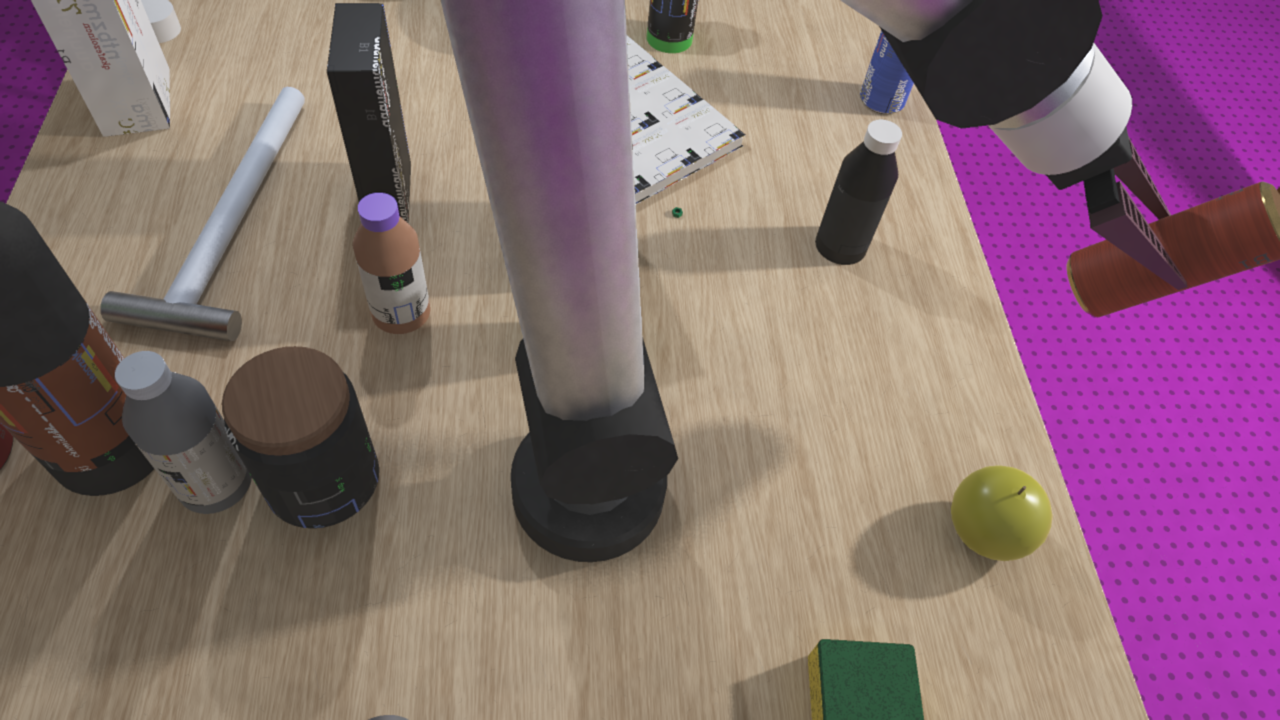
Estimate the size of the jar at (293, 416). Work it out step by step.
Physical span: about 14.3 cm
Edges: (257, 355), (352, 515)
Apparent span = sqrt((352 - 257)^2 + (515 - 355)^2) = 186 px
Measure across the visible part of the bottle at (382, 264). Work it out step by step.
Physical span: about 5.0 cm
Edges: (359, 270), (420, 255)
Apparent span = sqrt((420 - 359)^2 + (270 - 255)^2) = 63 px
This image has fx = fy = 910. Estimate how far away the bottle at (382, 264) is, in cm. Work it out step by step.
Distance from the camera = focal length * physical span / apparent span = 910 * 5.0 / 63 = 72.2 cm
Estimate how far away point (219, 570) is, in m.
0.679
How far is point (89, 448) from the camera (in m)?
0.655
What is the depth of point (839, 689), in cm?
62.7
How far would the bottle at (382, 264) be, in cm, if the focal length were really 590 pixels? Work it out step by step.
Distance from the camera = focal length * physical span / apparent span = 590 * 5.0 / 63 = 46.8 cm
